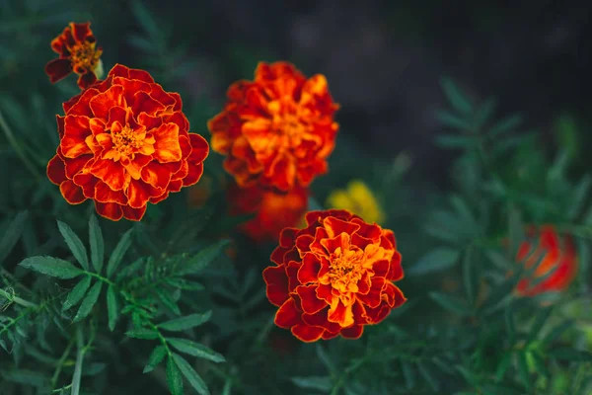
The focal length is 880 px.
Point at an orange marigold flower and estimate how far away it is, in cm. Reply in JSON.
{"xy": [124, 145], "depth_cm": 27.7}
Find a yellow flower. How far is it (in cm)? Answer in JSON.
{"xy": [357, 201], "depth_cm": 43.2}
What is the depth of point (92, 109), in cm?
27.4
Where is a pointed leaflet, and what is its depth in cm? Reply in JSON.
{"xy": [51, 267], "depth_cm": 27.3}
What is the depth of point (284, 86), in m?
0.331
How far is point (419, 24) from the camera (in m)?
0.560
